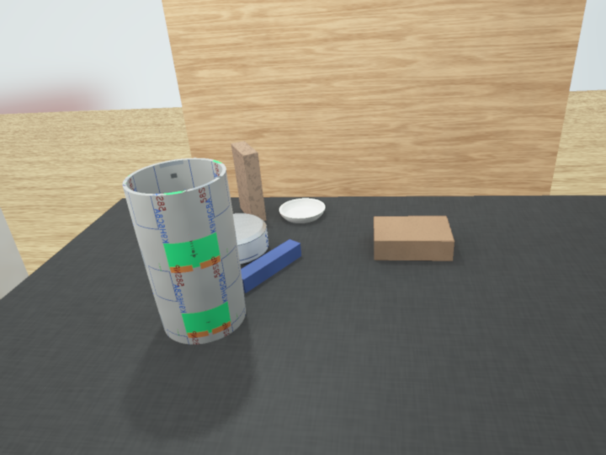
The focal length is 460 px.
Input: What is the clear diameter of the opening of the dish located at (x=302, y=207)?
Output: 6.0 centimeters
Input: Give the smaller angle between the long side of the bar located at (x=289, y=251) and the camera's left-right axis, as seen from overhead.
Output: 50°
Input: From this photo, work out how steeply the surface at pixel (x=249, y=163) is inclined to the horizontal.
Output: 90°
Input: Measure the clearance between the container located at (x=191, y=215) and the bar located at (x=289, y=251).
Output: 1.0 centimeters
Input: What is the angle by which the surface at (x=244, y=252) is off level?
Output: 90°
